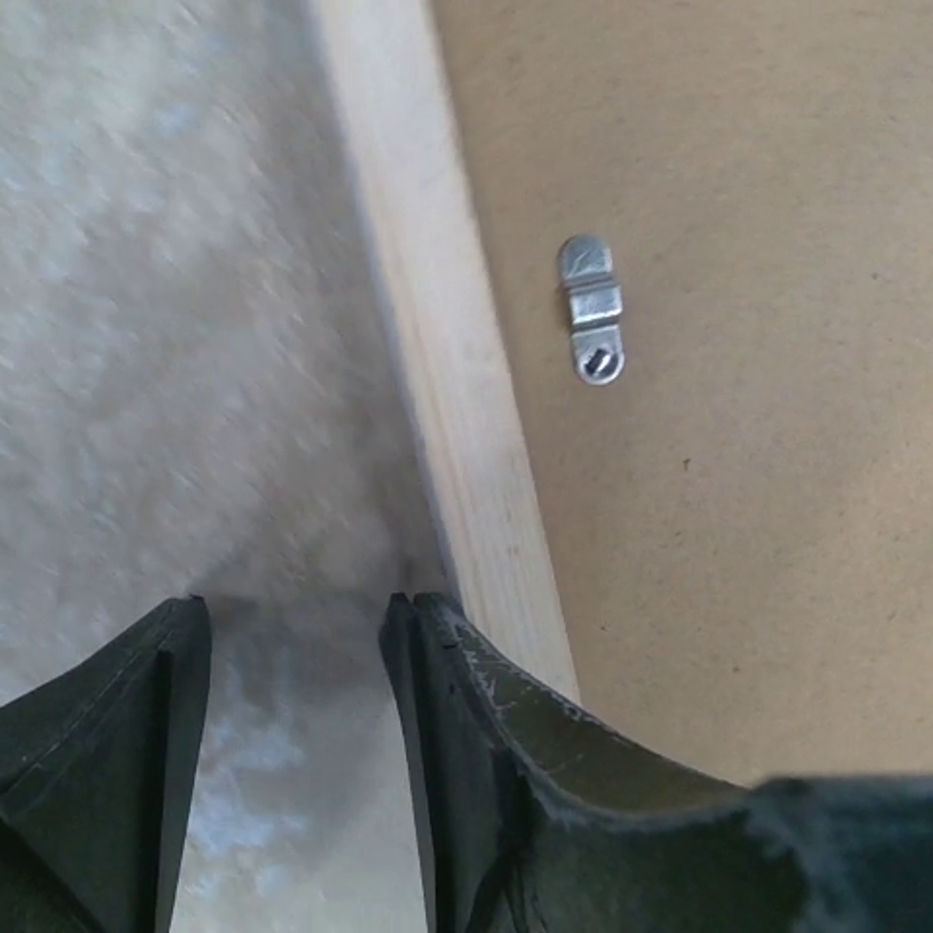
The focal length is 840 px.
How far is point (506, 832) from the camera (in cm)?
7.0
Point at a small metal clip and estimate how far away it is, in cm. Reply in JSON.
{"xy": [584, 257], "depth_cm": 13.7}
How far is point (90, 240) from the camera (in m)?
0.136
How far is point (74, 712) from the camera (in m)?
0.090
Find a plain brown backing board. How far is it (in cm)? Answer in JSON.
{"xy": [852, 486], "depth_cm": 14.8}
